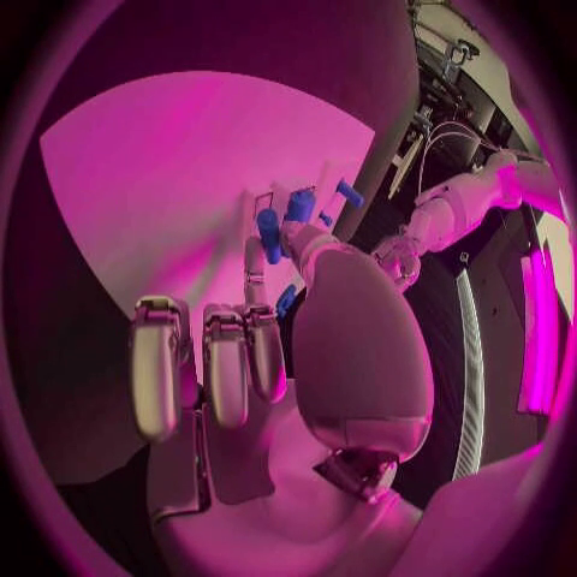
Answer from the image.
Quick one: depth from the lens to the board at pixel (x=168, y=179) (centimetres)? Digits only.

7.1

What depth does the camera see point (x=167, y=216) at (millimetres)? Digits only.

83

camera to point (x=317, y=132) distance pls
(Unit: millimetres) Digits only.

135

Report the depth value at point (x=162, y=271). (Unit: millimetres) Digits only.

100

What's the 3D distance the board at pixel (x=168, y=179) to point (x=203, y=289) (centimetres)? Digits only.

9.4

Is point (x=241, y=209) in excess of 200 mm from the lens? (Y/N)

N

